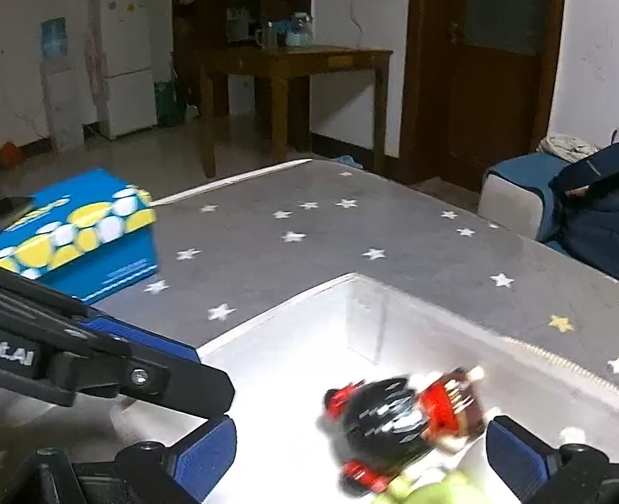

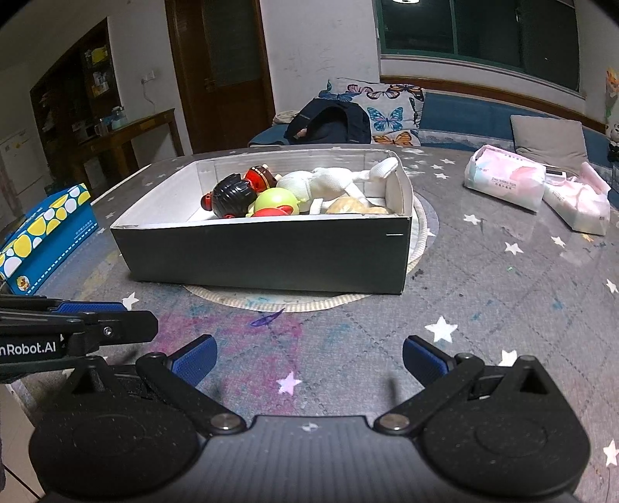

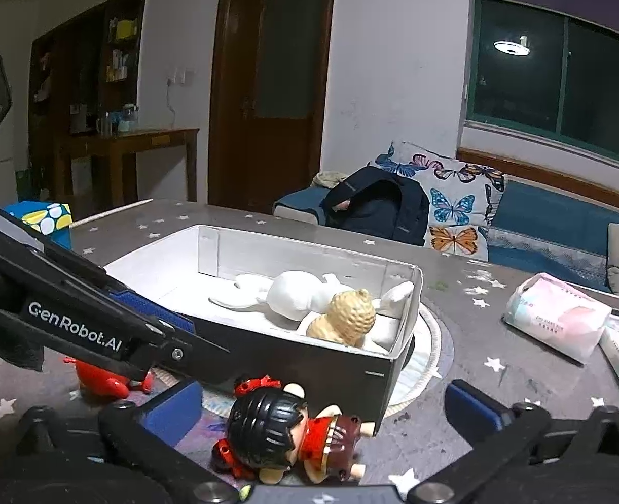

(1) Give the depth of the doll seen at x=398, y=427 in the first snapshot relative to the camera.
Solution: 0.226 meters.
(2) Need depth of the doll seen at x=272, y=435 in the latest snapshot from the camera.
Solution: 0.199 meters.
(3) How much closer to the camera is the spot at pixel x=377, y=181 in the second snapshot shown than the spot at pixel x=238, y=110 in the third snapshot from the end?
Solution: 3.992 meters.
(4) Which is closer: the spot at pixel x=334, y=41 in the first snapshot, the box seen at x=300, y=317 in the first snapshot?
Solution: The box seen at x=300, y=317 in the first snapshot.
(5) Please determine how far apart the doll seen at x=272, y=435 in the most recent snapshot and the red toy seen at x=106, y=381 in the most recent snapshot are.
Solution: 0.145 meters.
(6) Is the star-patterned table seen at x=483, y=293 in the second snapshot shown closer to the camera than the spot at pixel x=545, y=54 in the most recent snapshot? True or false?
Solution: True.
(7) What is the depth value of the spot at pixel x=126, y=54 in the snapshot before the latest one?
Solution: 1.725 meters.
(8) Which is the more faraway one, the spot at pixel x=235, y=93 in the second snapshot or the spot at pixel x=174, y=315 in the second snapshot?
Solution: The spot at pixel x=235, y=93 in the second snapshot.
